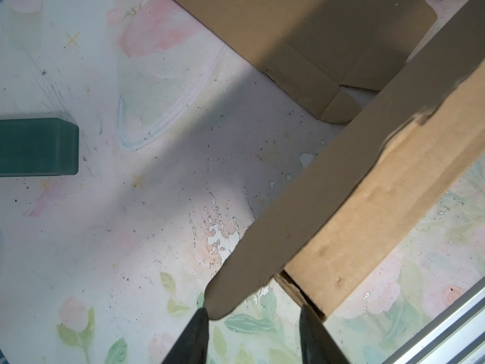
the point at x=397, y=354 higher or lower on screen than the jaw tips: lower
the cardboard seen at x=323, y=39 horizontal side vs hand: right
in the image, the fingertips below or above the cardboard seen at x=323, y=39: below
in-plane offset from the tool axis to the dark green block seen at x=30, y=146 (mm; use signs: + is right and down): [-284, -18]
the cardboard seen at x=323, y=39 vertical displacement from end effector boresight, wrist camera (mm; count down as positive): -135
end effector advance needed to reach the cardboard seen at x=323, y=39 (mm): 279
